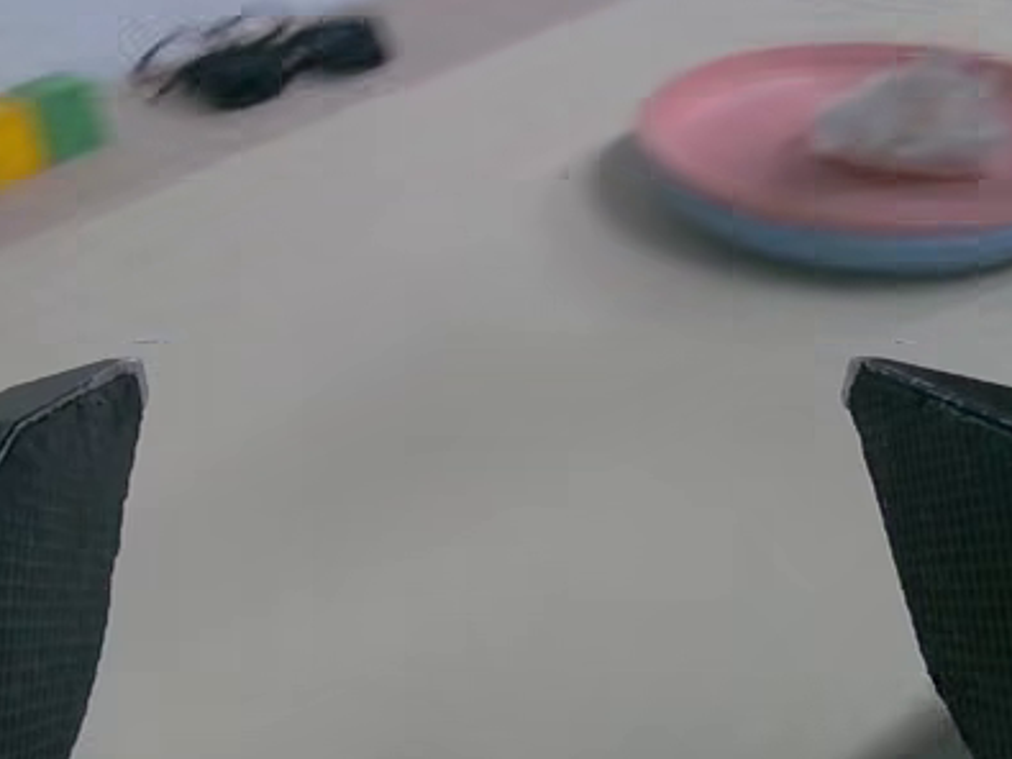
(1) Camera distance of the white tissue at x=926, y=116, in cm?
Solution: About 40.6 centimetres
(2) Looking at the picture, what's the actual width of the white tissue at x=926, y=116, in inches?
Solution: About 1.8 inches
